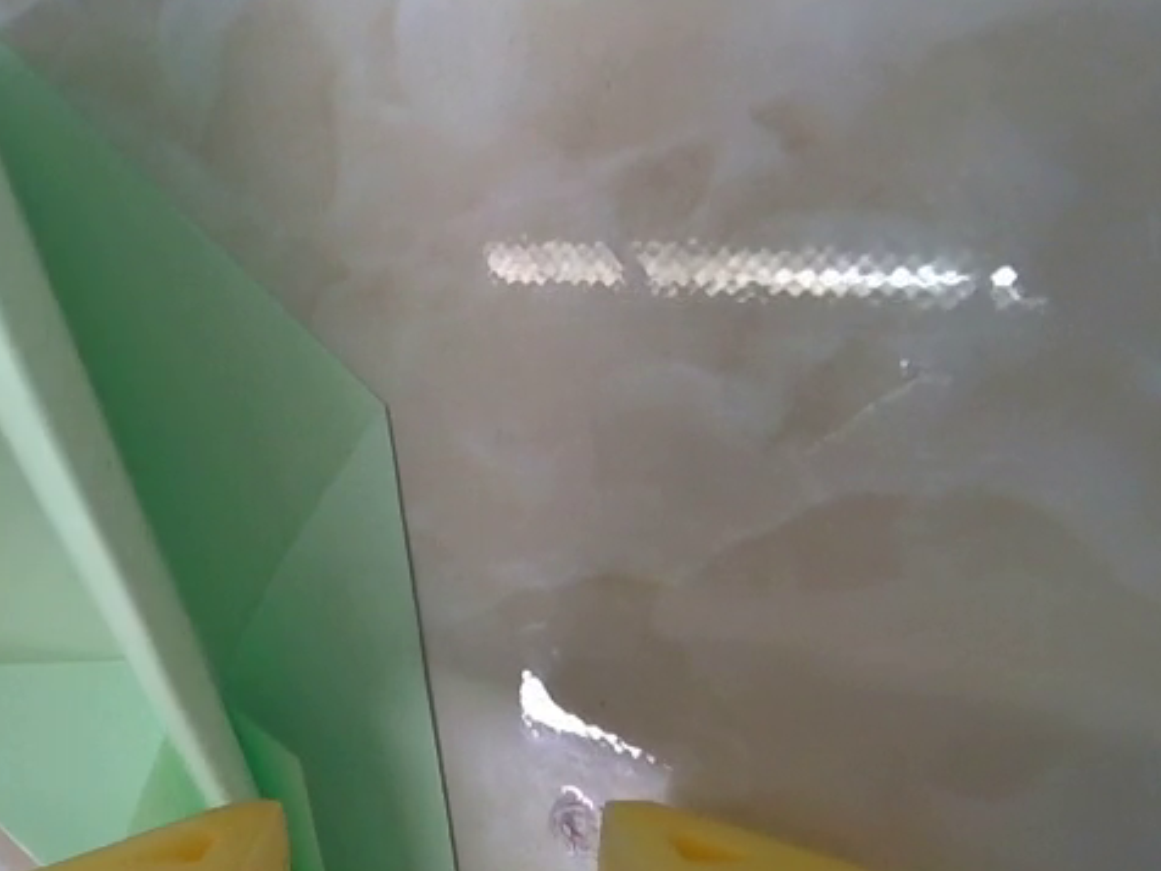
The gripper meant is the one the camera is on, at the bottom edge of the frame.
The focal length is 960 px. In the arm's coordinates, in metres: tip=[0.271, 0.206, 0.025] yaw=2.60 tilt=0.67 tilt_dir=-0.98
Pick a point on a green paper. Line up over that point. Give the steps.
Green paper: at (137, 474)
Where the gripper would land: (533, 781)
Offset right in the image ≈ -0.065 m
Offset up in the image ≈ 0.029 m
Image right, in the arm's axes = (cos(yaw), sin(yaw)) = (cos(2.60), sin(2.60)) = (-0.857, 0.516)
Image up, in the arm's axes = (-sin(yaw), cos(yaw)) = (-0.516, -0.857)
Move = offset right × image right + offset up × image up = -0.065 × (-0.857, 0.516) + 0.029 × (-0.516, -0.857) = (0.041, -0.058) m
Goal = tip + move = (0.271, 0.206) + (0.041, -0.058) = (0.312, 0.148) m
Length of the move = √(0.041² + (-0.058)²) = 0.071 m
Lined up before the move (within 0.02 m)? 0.071 ≥ 0.02, so no
